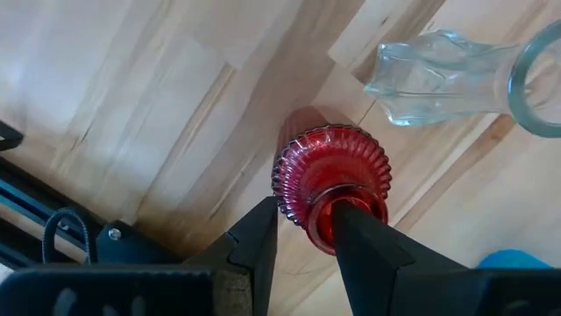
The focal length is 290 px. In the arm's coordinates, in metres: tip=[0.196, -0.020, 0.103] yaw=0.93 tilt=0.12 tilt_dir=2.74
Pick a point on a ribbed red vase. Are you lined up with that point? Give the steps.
Ribbed red vase: at (331, 168)
Spot straight below the gripper: (308, 210)
Offset right in the image ≈ 0.010 m
Offset up in the image ≈ 0.014 m
Image right, in the arm's axes = (cos(yaw), sin(yaw)) = (cos(0.93), sin(0.93)) = (0.598, 0.802)
Image up, in the arm's axes = (-sin(yaw), cos(yaw)) = (-0.802, 0.598)
Move = offset right * image right + offset up * image up = 0.010 * (0.598, 0.802) + 0.014 * (-0.802, 0.598) = (-0.005, 0.016) m
Target = tip + move = (0.196, -0.020) + (-0.005, 0.016) = (0.191, -0.004) m
Length of the move = sqrt((-0.005)^2 + 0.016^2) = 0.017 m
Lined up (within 0.02 m)? 0.017 < 0.02, so yes
